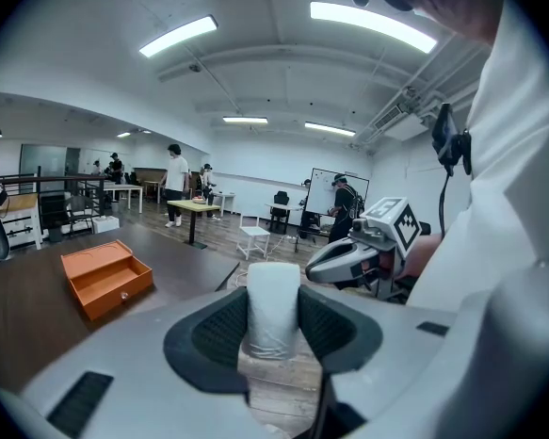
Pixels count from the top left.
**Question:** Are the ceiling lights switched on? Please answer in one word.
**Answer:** Yes

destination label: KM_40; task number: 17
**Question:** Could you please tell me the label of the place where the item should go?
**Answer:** The item should go to KM_40.

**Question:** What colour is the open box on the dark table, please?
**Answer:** Orange.

**Question:** Is the white roll near (273, 298) or is the surface at (266, 160) the farther one from the camera?
**Answer:** The surface at (266, 160) is farther.

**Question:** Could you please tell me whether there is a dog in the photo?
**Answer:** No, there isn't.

**Question:** Depth estimate for the surface at (240, 106), please.
**Answer:** 3.43 metres from the camera.

